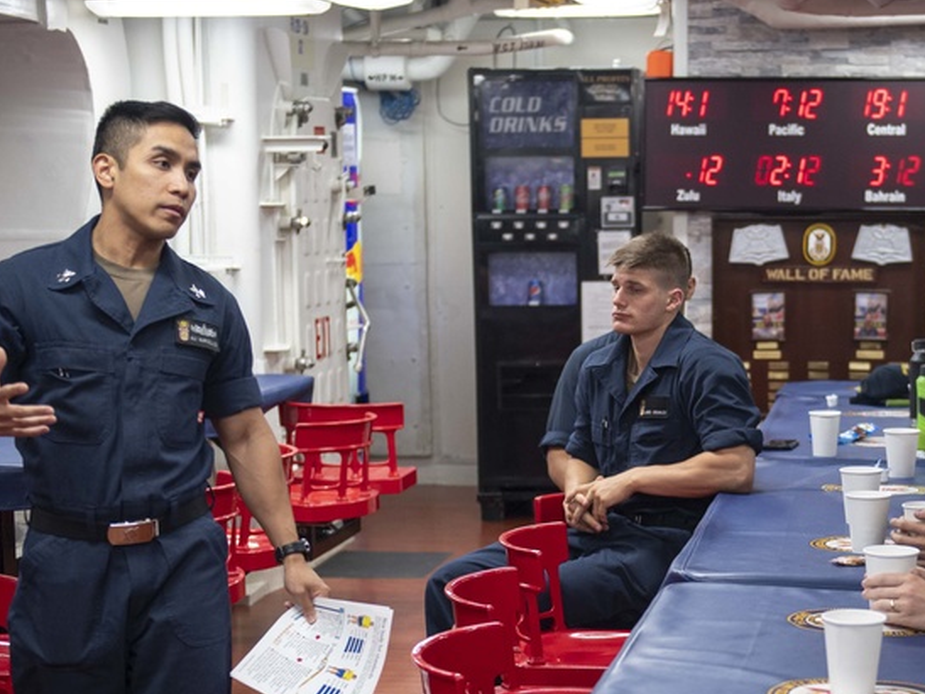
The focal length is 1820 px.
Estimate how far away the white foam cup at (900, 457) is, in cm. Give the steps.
Endpoints: (900, 427), (903, 480)
True size ≈ 14.5 cm
Apparent size = √((903 − 900)² + (480 − 427)²) = 53 px
Distance = focal length × true size / apparent size = 1820 × 14.5 / 53 = 497.9 cm
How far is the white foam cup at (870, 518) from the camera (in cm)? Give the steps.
Endpoints: (860, 490), (860, 553)
True size ≈ 12.5 cm
Apparent size = 553 − 490 = 63 px
Distance = focal length × true size / apparent size = 1820 × 12.5 / 63 = 361.1 cm
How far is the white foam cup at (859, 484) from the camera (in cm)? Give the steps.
Endpoints: (838, 474), (885, 474)
True size ≈ 9.8 cm
Apparent size = 885 − 838 = 47 px
Distance = focal length × true size / apparent size = 1820 × 9.8 / 47 = 379.5 cm
